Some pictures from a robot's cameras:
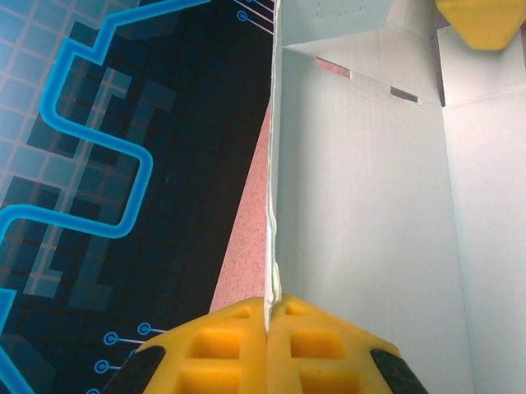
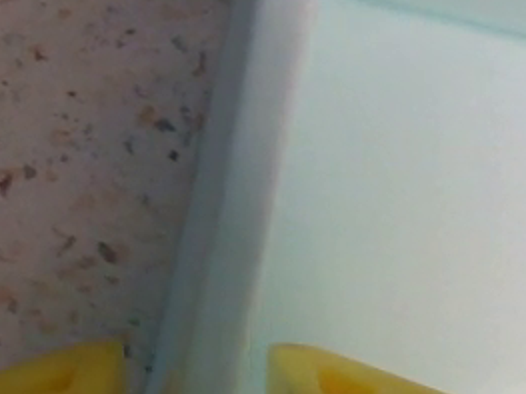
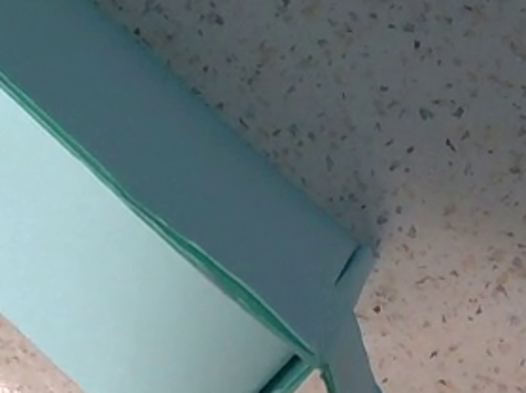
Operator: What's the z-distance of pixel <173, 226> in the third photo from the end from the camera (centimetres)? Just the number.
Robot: 46.4
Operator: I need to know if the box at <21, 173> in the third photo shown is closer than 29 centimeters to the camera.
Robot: yes
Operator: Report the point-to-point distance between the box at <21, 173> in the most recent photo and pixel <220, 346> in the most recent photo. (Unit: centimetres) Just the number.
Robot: 4.5
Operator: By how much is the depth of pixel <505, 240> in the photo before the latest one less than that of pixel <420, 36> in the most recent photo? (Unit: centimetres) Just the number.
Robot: 10.1
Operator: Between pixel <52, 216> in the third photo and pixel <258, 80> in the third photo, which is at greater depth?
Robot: pixel <258, 80> in the third photo
